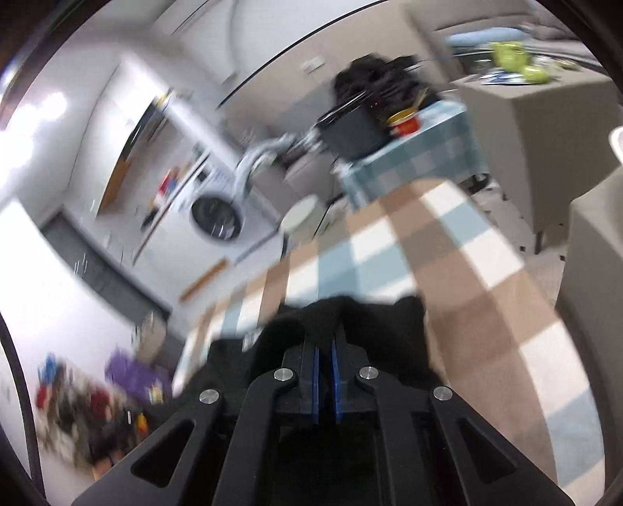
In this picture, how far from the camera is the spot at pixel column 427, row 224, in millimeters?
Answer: 297
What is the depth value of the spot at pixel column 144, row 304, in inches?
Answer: 100.3
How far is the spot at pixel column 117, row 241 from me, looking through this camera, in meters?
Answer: 2.439
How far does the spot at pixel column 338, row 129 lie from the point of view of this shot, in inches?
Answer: 32.2
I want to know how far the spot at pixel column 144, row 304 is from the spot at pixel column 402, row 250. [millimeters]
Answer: 3374
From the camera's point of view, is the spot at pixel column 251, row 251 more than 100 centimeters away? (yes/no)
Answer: yes
